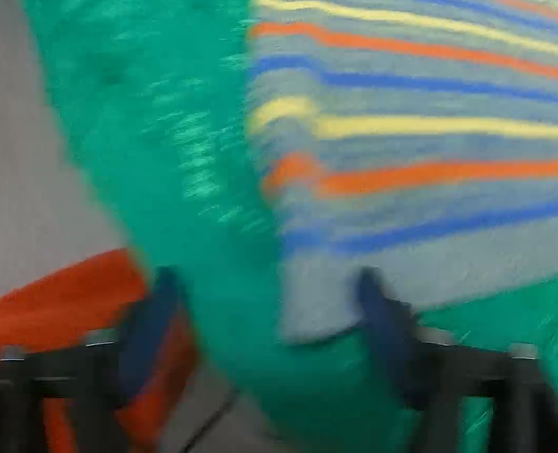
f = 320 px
1. Straight-line distance, the spot at (75,1) to the spot at (386,127)? Give it in cm. Just the number.
24.2
2. Distance from camera: which is greater, the spot at (330,102) or the spot at (466,367)?
spot at (330,102)
3. How much distance separates the camera from the spot at (315,372)? Give it in cm. Just the number.
12.0
4. How far into the scene is the spot at (75,1), counting from the camera? Give it in cm. Just the number.
16.5
5. What depth would a depth sensor at the camera report for the spot at (133,250)? Give it in cm. Just the number.
13.8
6. Would the spot at (386,127) be more than 30 cm from the camera in this shot? True or false?
False.
7. I'd like to know the distance between the spot at (330,102) and the spot at (315,372). Give it in cm. Just the number.
11.4
8. What depth would a depth sensor at the camera report for the spot at (187,245)? Give it in cm. Just the number.
13.3
